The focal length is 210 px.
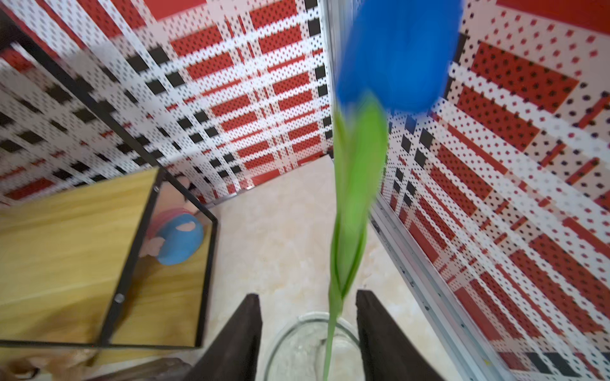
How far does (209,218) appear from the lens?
42.5cm

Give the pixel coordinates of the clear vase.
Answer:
(290,350)

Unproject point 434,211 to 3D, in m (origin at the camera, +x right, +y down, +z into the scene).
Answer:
(0.188, 0.033, 0.314)

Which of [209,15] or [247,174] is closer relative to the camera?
[209,15]

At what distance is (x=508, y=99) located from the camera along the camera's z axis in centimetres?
16.5

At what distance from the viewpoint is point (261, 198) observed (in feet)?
1.543

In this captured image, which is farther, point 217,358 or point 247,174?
point 247,174

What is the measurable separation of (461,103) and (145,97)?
16.73 inches

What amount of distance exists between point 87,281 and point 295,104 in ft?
1.247

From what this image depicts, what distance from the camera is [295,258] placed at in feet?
1.248

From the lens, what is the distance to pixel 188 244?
378 millimetres

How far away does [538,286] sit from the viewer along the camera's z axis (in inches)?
7.94

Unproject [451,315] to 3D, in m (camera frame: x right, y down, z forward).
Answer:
(0.218, 0.180, 0.321)

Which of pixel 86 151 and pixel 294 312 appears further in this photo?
pixel 86 151

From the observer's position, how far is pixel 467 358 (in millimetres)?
284

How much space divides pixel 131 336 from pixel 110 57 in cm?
39.3

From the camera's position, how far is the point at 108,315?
0.667 feet

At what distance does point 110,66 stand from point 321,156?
0.398 m
